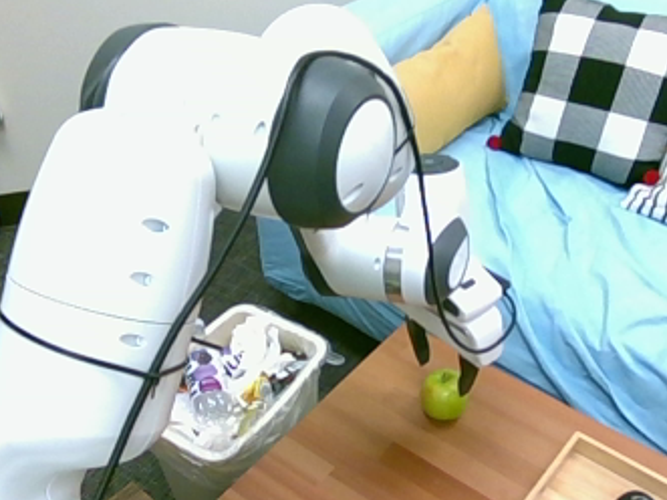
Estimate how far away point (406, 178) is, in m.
0.665
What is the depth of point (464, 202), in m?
0.909
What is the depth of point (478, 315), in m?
0.960
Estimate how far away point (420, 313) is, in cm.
106.0
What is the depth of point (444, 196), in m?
0.871
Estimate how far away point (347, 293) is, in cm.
89.8
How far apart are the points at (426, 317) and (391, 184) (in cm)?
41.1
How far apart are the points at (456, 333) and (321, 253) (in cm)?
23.8
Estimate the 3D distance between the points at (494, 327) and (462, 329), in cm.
4.2
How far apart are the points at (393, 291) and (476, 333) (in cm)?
14.6
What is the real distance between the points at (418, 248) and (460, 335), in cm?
19.3
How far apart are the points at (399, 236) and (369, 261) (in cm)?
4.1
